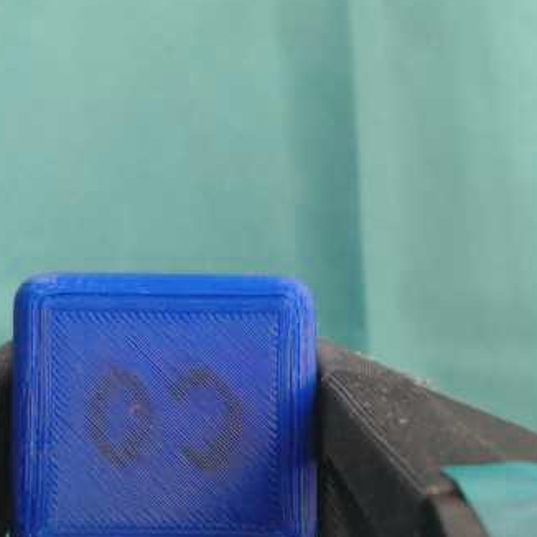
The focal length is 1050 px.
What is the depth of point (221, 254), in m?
0.402
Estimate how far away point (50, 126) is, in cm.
41.7
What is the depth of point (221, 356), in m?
0.144
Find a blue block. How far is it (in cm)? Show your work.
Position in the image: (165, 389)
Endpoints: (14, 420), (310, 420)
Size in pixels = 310 - 14 = 296 px
Real size ≈ 4.1 cm
Depth = focal length × real size / size in pixels = 1050 × 4.1 / 296 = 14.5 cm
